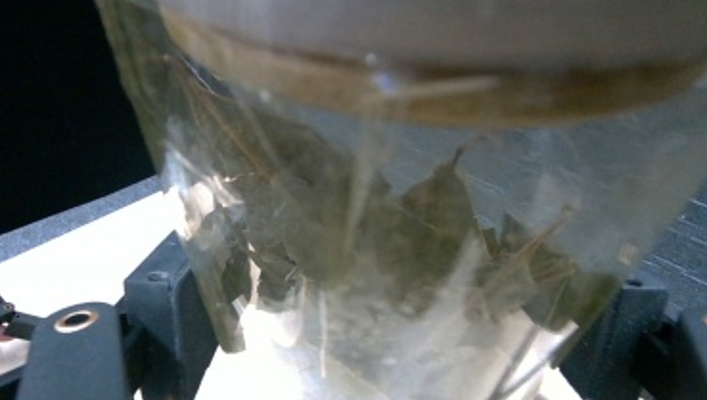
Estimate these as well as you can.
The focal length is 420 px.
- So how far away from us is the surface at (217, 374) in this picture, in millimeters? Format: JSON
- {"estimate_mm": 328}
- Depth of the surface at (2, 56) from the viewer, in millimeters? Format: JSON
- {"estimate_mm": 850}
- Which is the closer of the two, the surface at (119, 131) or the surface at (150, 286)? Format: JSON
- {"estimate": "surface at (150, 286)"}
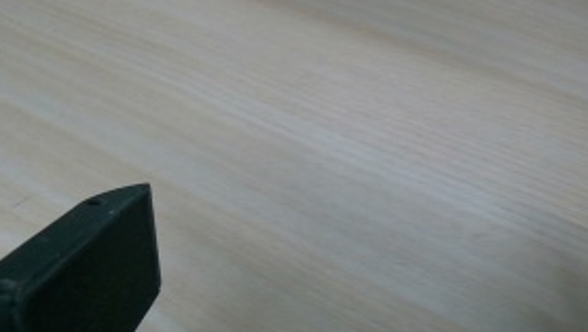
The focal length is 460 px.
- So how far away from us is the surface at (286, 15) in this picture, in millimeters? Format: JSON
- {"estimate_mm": 168}
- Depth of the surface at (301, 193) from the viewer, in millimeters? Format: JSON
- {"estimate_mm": 130}
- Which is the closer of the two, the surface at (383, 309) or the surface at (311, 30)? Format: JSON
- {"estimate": "surface at (383, 309)"}
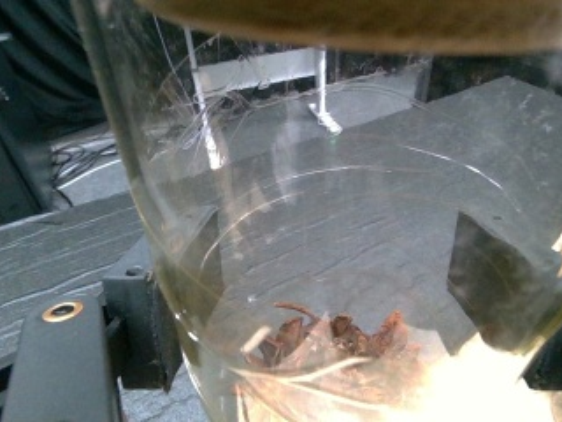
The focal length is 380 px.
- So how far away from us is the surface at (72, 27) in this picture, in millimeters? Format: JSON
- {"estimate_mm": 1785}
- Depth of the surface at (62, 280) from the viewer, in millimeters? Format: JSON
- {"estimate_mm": 206}
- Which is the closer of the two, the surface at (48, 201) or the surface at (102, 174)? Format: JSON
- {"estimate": "surface at (48, 201)"}
